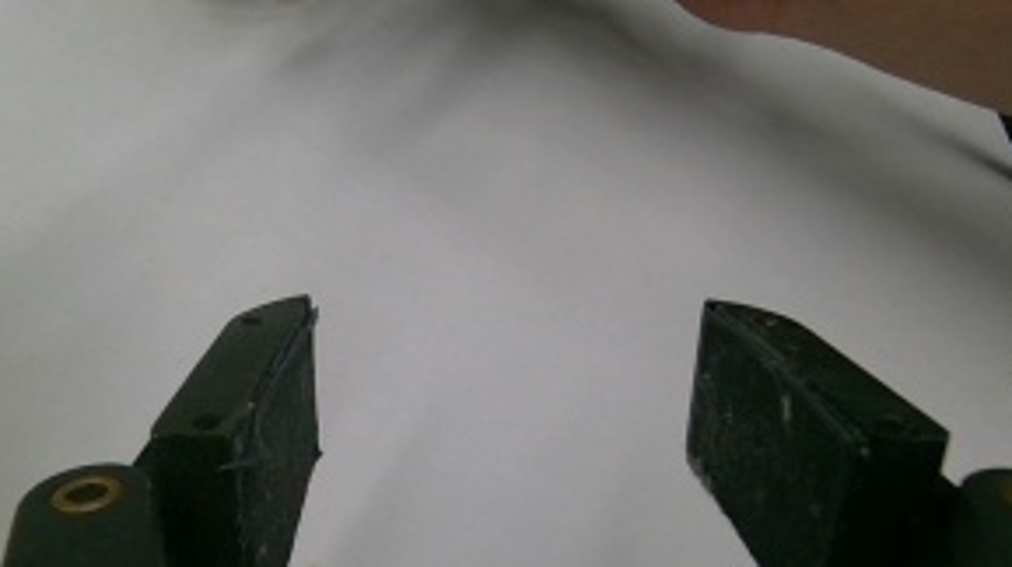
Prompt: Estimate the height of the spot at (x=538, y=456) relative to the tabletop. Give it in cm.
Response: 0.0 centimetres

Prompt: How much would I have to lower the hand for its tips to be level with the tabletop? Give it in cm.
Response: 8.4 centimetres

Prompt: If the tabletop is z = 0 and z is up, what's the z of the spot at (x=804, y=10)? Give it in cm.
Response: 5.0 centimetres

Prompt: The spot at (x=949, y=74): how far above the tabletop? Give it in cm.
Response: 5.4 centimetres

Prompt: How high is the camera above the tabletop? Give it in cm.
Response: 17.6 centimetres

